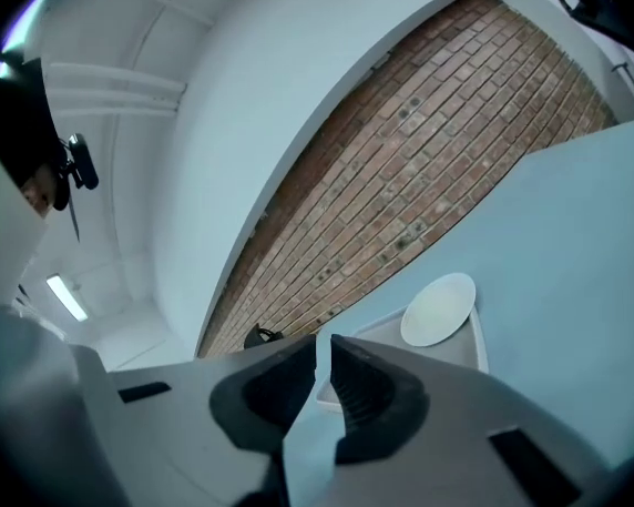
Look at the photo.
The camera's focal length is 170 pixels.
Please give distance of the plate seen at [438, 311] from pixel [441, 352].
9 centimeters
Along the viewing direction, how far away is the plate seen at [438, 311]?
25 centimeters
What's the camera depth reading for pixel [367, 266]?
73 centimeters
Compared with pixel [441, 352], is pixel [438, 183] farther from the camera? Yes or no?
Yes
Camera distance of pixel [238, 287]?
123 centimeters
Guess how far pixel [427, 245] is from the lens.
59 centimeters
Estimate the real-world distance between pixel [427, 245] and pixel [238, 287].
127 centimeters
